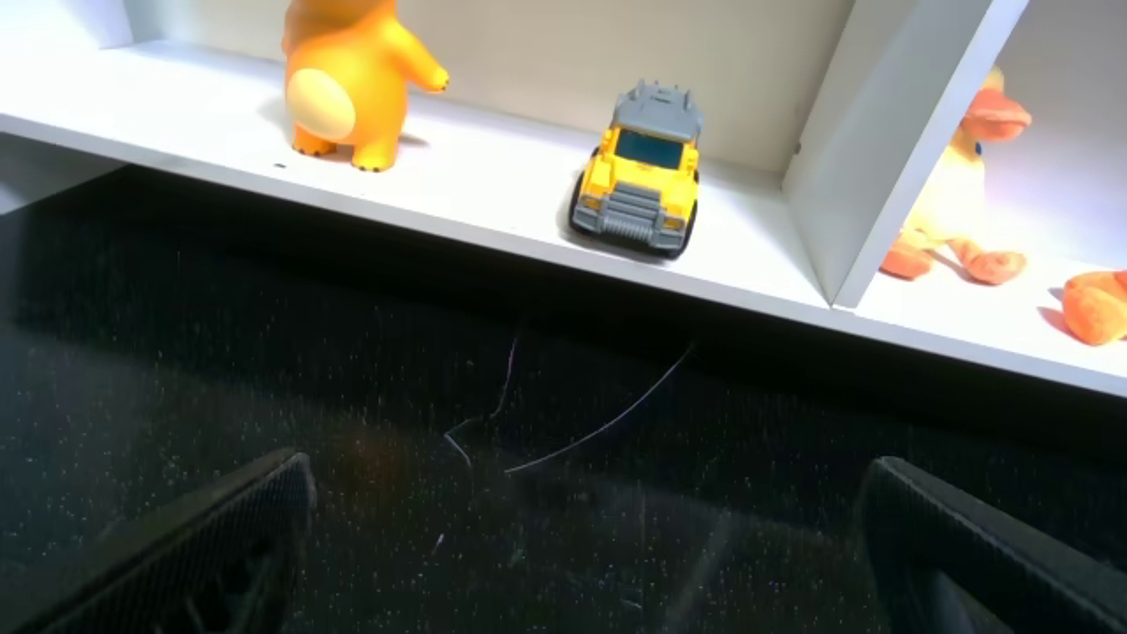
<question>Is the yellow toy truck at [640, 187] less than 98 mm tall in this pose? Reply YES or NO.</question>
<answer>YES.</answer>
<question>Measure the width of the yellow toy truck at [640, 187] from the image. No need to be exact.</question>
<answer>53 mm.</answer>
